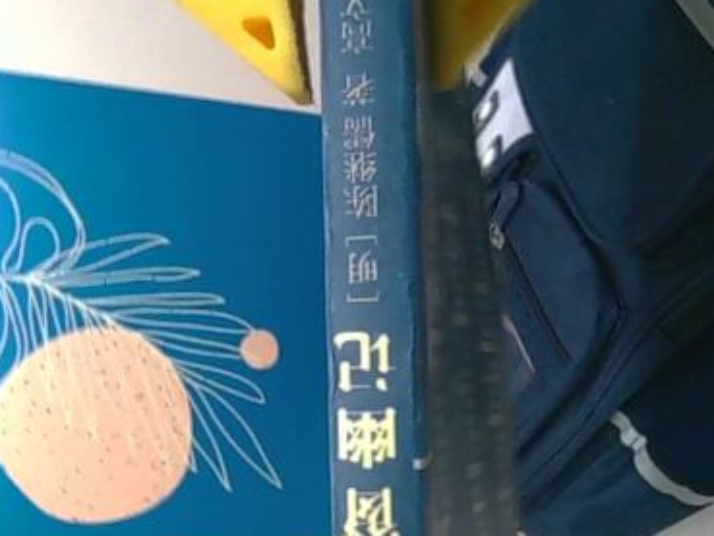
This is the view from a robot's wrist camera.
**I want the depth gap: how far behind the surface at (682, 455) is the surface at (188, 442)?**
12.8 inches more distance.

**I want the depth gap: how far behind the surface at (378, 10) is the surface at (635, 285)?**
11.2 inches more distance.

**I want the depth gap: how far behind the surface at (674, 151) is the surface at (188, 461)?**
14.1 inches more distance.

**Give me the range from the camera to the surface at (171, 153).**
I'd estimate 27.8 inches.

**What is the true 3D distance from the surface at (635, 285) to the surface at (188, 442)?**
Just about 18.4 inches.

